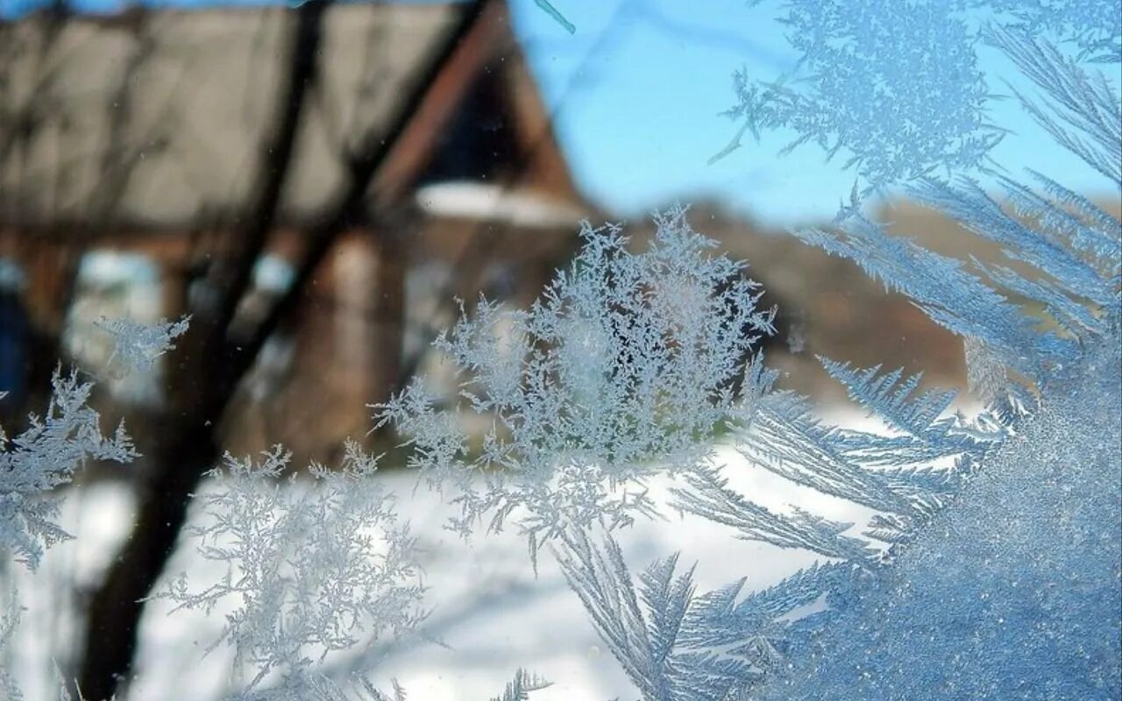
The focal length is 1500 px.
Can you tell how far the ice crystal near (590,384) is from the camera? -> ~8.0in
